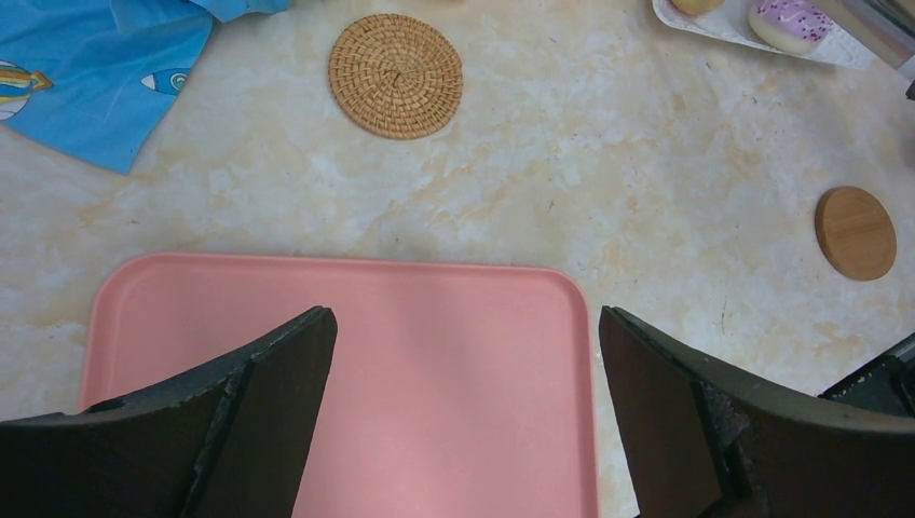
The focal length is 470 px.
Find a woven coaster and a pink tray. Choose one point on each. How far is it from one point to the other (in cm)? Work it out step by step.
Woven coaster: at (395, 72), depth ≈ 33.7 cm
Pink tray: at (455, 431), depth ≈ 30.4 cm
Gap across the image ≈ 25.2 cm
Depth gap = 33.7 - 30.4 = 3.3 cm
Straight-line distance = √(gap across the image² + depth gap²) = √(25.2² + 3.3²) = 25.4 cm
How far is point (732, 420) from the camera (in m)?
0.07
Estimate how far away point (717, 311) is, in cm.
37.9
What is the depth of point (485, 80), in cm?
36.2
